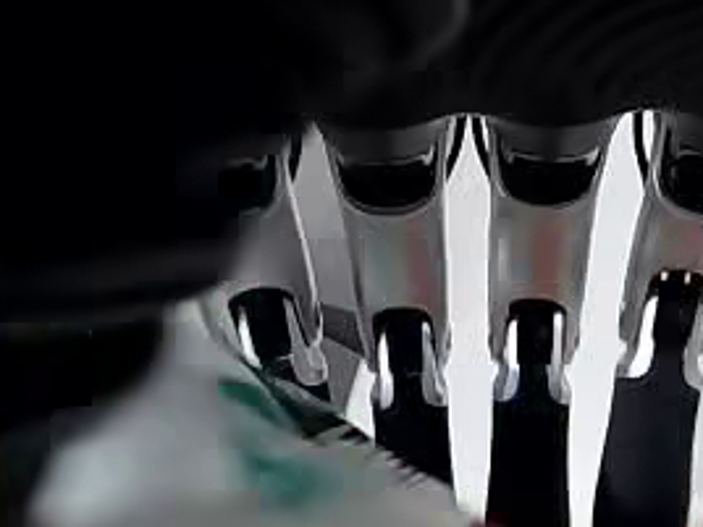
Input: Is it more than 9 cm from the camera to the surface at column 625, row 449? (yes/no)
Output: yes
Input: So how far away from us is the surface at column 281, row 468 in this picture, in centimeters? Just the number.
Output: 7.0
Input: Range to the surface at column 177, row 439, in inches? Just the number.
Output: 2.8
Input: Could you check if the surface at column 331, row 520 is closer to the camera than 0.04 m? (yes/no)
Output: no
